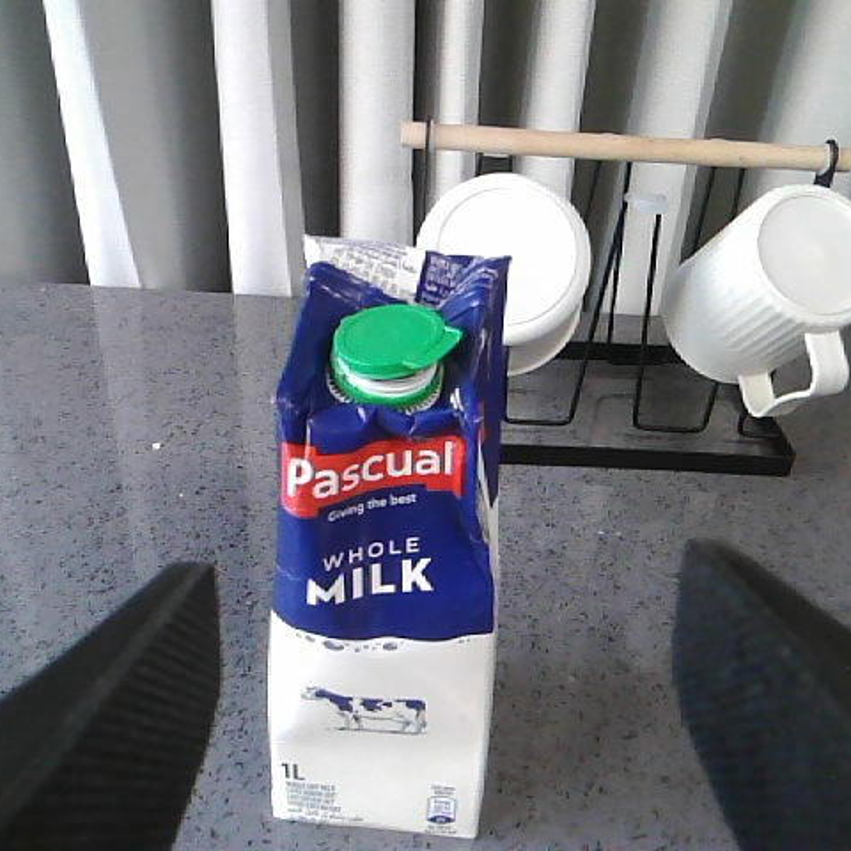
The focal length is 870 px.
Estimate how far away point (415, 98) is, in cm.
60.2
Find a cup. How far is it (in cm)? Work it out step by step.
Pixel: (795, 270)
Opposite edges: (725, 229), (848, 373)
Apparent size = √((848 − 725)² + (373 − 229)²) = 189 px
True size ≈ 9.2 cm
Depth = focal length × true size / apparent size = 870 × 9.2 / 189 = 42.3 cm
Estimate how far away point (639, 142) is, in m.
0.468
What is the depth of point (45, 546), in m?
0.427
